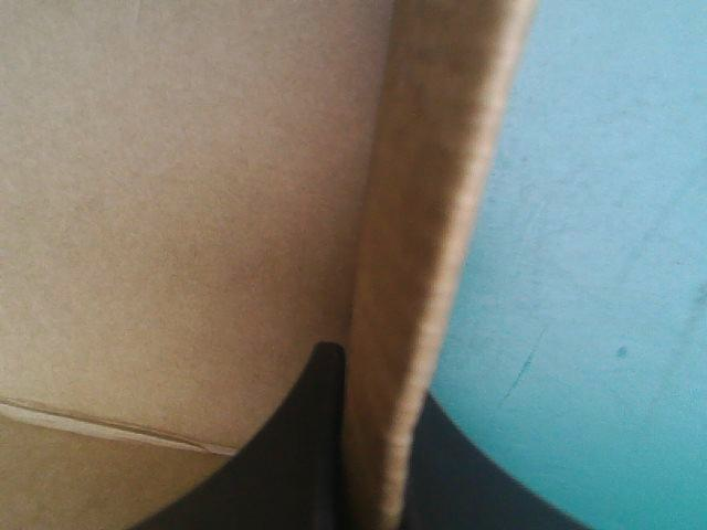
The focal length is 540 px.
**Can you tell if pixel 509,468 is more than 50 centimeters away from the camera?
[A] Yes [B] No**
B

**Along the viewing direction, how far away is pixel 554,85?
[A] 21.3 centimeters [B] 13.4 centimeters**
A

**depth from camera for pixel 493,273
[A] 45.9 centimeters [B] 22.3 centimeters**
B

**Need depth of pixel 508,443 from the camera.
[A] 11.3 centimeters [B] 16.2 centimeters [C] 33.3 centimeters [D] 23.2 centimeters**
D

